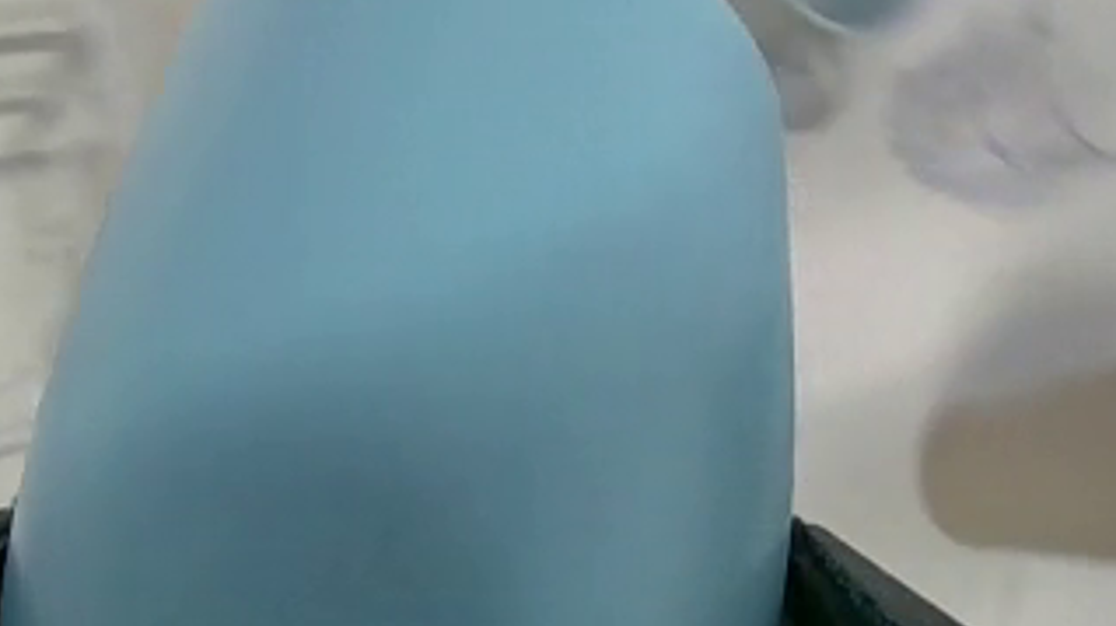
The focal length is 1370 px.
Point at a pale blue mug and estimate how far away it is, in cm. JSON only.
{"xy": [407, 512], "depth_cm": 10.2}
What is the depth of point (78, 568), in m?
0.11
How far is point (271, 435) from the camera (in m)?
0.10
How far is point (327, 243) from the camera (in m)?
0.12
